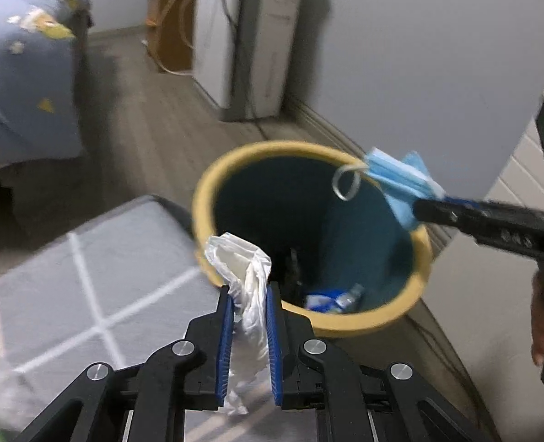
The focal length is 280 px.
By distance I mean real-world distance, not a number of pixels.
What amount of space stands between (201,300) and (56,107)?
462 mm

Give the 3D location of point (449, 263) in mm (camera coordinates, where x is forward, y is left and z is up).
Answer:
(467, -347, -81)

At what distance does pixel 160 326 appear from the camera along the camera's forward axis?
0.208 m

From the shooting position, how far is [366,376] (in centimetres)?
6.7

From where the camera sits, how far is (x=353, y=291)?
39.1 centimetres

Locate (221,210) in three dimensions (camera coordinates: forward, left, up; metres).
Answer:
(0.308, 0.056, 0.012)

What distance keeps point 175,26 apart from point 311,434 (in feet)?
5.013

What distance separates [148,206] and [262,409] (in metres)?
0.237

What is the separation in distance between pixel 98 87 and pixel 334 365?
147.6cm

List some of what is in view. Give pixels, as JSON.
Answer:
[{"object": "white plastic wrapper", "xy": [248, 284]}]

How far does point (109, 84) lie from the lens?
1.091m

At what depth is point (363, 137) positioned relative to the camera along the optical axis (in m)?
0.771

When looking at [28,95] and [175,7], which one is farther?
[175,7]

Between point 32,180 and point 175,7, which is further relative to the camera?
point 175,7

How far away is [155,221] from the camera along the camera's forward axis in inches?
11.00

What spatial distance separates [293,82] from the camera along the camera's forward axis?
3.165 ft

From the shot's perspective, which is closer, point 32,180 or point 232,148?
point 32,180

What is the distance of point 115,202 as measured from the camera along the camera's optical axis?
23.31 inches
